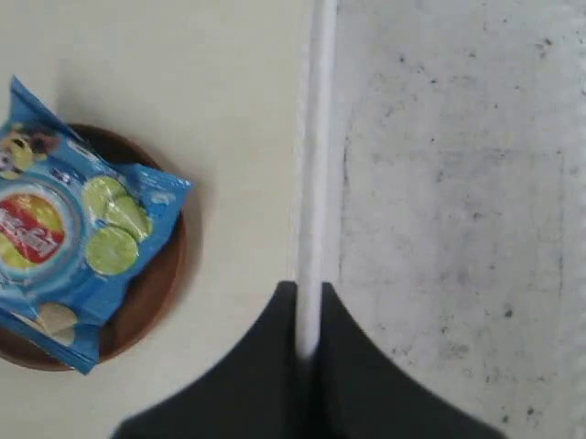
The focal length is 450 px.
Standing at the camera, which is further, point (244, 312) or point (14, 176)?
point (244, 312)

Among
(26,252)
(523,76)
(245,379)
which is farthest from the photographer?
(26,252)

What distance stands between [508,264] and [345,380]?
11.5 centimetres

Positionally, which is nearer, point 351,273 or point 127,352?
point 351,273

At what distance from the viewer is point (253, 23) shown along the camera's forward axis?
30.5cm

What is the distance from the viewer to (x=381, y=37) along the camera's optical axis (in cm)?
15.8

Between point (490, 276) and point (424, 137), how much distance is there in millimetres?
55

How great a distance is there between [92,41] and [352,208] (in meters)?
0.240

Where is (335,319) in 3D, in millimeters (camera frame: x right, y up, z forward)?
(9, -25, 94)

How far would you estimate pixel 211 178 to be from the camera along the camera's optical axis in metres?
0.295

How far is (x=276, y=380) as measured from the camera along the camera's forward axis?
0.230 feet

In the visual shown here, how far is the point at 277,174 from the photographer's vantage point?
0.967 feet

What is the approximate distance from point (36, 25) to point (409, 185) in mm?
286

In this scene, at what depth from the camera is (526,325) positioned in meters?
0.164

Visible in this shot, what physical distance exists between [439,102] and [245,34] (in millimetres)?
184

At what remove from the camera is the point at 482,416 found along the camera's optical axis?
0.166 meters

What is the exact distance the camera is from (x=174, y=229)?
0.920ft

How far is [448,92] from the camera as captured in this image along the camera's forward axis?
0.522ft

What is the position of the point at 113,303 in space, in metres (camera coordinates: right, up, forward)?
(-0.100, -0.057, 0.256)

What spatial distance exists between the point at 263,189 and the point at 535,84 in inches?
6.83

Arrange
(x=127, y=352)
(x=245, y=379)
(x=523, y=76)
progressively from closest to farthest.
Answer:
(x=245, y=379) < (x=523, y=76) < (x=127, y=352)

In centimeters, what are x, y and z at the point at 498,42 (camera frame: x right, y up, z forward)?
(7.2, 5.5, 15.8)

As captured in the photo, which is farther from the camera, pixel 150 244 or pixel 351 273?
pixel 150 244
